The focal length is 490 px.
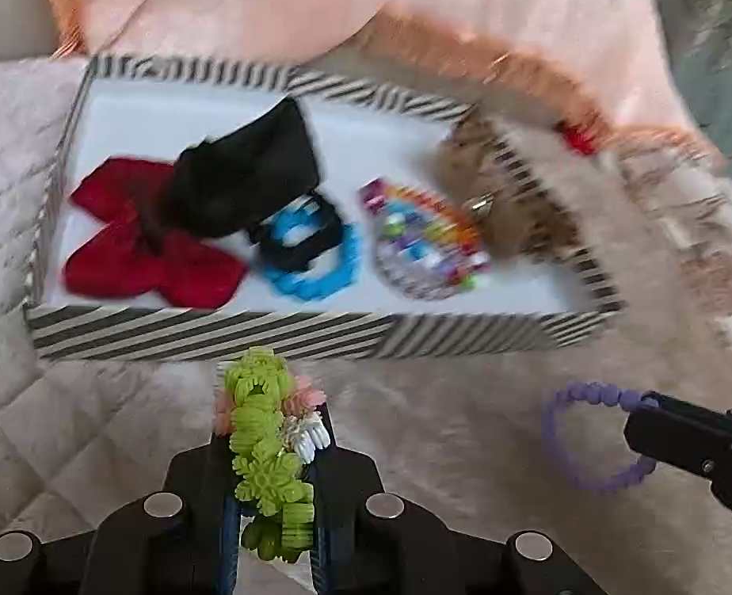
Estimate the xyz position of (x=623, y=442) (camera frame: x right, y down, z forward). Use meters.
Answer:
(0.160, 0.085, 0.260)

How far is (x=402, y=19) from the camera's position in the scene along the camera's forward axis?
41.4 cm

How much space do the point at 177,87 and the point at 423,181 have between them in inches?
7.54

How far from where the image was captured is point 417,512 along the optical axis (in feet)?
0.258

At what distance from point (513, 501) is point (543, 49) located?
482mm

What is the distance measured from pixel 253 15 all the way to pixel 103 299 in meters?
0.311

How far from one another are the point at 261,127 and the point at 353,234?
0.257ft

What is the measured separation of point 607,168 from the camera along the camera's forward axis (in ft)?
2.103

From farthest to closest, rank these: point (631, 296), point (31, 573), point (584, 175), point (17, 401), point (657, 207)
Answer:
point (657, 207) > point (584, 175) > point (631, 296) > point (17, 401) > point (31, 573)

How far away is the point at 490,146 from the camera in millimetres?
335

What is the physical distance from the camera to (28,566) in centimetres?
5.3

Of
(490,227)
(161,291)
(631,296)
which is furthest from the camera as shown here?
(631,296)

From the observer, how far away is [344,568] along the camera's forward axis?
70 mm

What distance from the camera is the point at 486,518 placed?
0.637 feet

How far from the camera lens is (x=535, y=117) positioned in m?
0.607

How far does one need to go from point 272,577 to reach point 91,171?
230mm

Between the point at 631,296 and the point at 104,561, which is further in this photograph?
the point at 631,296

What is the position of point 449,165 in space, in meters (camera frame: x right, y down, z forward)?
(0.063, -0.095, 0.346)

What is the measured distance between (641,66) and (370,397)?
696 millimetres

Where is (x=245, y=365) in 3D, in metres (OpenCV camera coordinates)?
(-0.024, 0.014, 0.096)

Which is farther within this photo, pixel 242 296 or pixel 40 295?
pixel 242 296

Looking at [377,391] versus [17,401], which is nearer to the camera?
[17,401]

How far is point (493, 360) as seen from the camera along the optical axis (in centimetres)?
26.3
